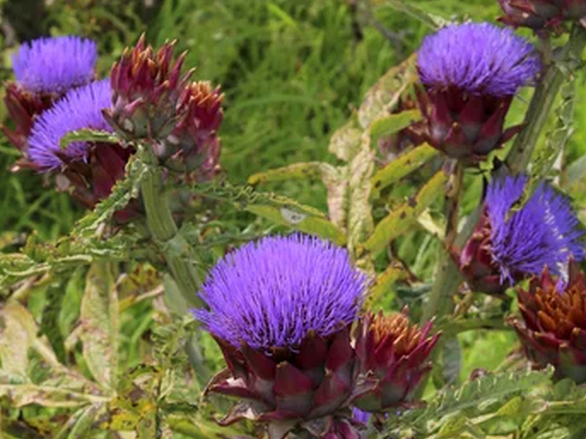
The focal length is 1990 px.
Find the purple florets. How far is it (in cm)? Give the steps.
Position in the image: (281, 292)
Opposite edges: (195, 311), (366, 277)
Apparent size = sqrt((366 - 195)^2 + (311 - 277)^2) = 174 px
Physical size: about 6.9 cm
Distance = focal length * physical size / apparent size = 1990 * 6.9 / 174 = 78.9 cm
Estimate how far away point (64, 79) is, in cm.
99.1
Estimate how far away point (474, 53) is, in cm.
93.8
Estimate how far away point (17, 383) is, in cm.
98.4
